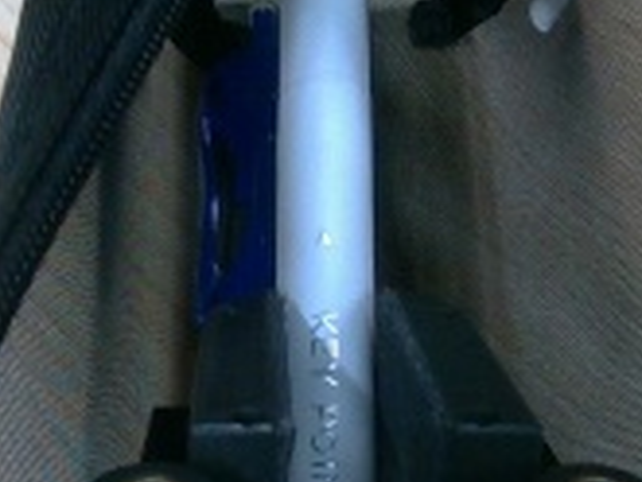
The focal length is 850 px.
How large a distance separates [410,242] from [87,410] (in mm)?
63

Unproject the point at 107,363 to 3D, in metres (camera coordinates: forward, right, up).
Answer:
(0.127, -0.033, -0.019)

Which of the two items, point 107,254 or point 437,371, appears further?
point 107,254

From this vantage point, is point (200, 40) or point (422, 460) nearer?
point (422, 460)

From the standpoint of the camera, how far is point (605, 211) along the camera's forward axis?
0.156 metres

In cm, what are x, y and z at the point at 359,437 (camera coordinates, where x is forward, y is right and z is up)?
(9.5, 0.4, -2.2)

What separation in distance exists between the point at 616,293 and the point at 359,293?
0.218ft

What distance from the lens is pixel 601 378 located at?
14.6 centimetres

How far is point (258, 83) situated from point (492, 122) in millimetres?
45

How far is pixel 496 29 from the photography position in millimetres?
166

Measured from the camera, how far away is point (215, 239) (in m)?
0.136

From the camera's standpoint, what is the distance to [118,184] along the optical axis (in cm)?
14.5

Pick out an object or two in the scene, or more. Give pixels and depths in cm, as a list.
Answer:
- open black pencil case [64,153]: 6.2 cm
- blue pen [239,153]: 13.8 cm

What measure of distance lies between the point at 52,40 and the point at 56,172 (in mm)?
17

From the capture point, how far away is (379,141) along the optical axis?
0.512ft

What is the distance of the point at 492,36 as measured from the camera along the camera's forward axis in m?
0.165

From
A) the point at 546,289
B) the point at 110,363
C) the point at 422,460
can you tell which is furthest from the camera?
the point at 546,289

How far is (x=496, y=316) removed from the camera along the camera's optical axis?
0.148 meters
